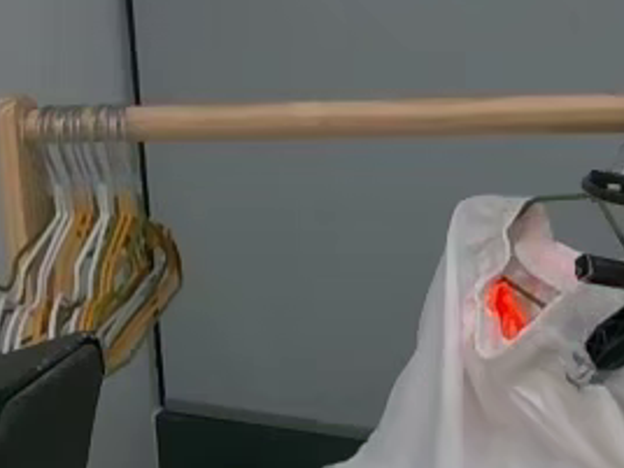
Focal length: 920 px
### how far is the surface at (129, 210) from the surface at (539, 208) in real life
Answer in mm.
322

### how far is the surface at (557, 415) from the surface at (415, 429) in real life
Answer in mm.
113

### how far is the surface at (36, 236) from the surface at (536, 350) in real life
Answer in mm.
400

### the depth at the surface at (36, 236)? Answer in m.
0.731

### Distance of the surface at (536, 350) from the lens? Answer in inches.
22.8

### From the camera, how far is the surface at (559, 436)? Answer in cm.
57.7

